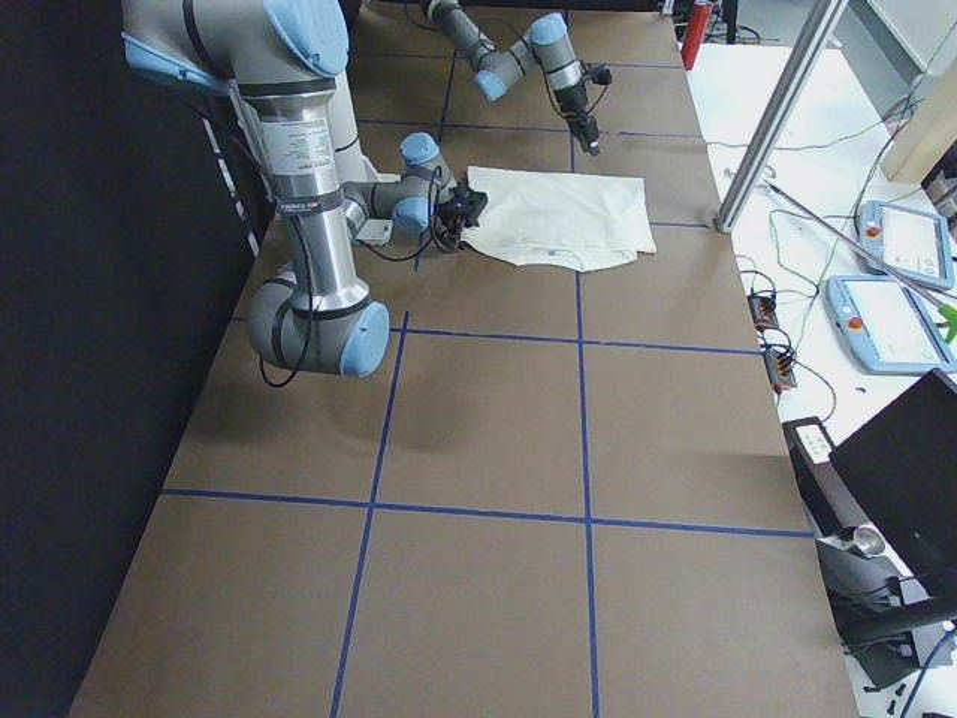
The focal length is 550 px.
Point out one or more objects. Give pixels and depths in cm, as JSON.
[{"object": "black device with steel cup", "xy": [877, 605], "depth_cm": 97.9}, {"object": "red cylinder", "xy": [700, 23], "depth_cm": 196.0}, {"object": "metal reacher grabber stick", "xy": [951, 298], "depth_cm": 144.7}, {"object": "aluminium frame post", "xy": [775, 123], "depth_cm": 117.4}, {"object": "black monitor", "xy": [899, 468], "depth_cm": 87.4}, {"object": "small black electronics box", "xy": [761, 307], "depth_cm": 138.0}]
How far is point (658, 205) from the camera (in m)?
1.498
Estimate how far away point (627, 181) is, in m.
1.526
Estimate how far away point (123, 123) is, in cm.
90.8
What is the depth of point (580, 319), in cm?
126.9
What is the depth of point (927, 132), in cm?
158.1
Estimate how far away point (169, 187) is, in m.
1.058
